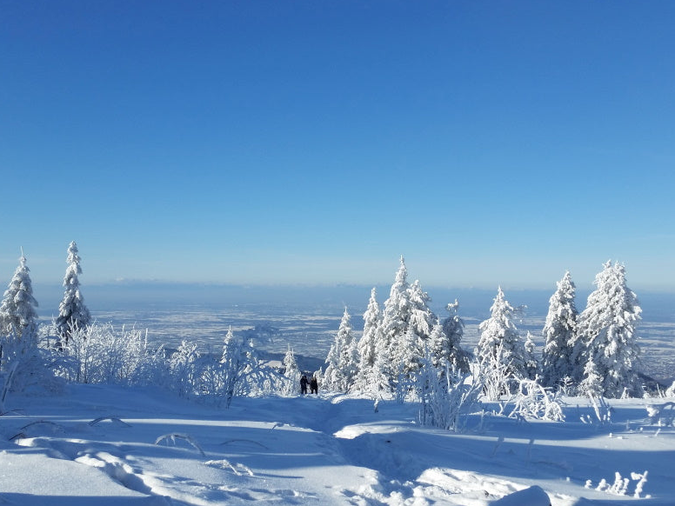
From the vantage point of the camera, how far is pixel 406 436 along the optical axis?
5864 mm

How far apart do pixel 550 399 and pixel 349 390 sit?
22.8 m

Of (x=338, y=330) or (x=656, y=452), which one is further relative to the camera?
(x=338, y=330)

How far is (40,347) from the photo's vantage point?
7202 mm

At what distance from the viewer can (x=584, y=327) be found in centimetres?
2471

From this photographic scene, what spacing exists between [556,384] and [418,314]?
10324 mm

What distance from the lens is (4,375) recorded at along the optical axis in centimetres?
683

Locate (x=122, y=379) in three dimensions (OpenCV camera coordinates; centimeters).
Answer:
(-533, 320, 1145)

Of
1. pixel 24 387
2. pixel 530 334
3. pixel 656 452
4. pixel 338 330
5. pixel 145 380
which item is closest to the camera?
pixel 656 452

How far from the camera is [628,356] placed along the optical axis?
22929 mm

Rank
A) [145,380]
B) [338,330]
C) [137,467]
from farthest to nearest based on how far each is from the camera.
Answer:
[338,330], [145,380], [137,467]

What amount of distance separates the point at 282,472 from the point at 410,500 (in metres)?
1.21

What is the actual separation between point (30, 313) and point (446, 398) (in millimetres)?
25426

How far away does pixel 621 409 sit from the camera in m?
9.27

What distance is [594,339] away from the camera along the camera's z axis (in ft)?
76.2

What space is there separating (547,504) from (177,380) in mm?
8421

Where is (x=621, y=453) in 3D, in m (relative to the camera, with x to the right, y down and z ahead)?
(3.97, 2.81, 5.70)

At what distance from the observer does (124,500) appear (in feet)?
9.07

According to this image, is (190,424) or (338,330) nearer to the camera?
(190,424)

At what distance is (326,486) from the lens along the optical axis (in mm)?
3796

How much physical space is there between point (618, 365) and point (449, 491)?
24.2m

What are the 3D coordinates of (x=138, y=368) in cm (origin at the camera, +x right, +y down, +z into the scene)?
(-465, 275, 1080)

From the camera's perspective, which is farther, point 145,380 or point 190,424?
point 145,380
